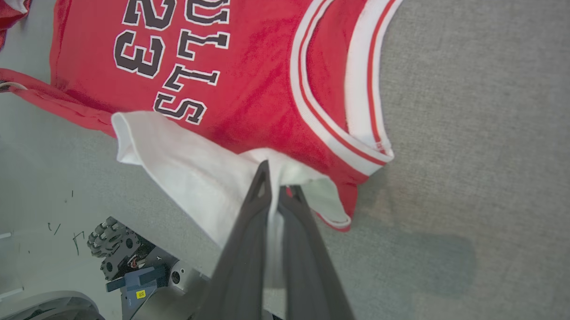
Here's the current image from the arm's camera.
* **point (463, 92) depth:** 14.7 centimeters.
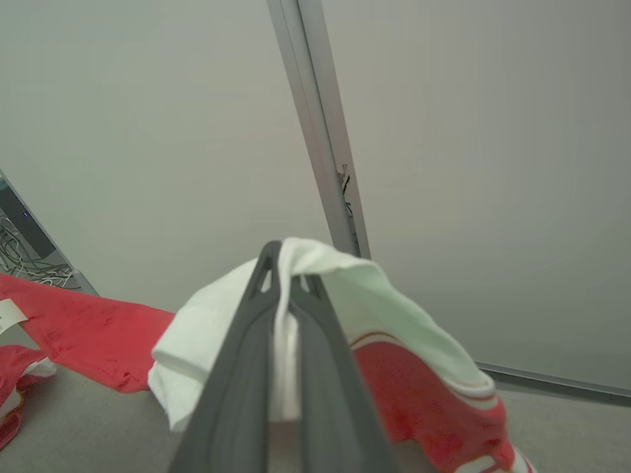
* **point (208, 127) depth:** 56.2 centimeters.
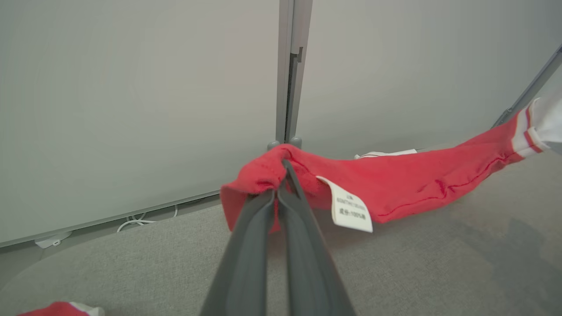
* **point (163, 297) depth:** 25.6 centimeters.
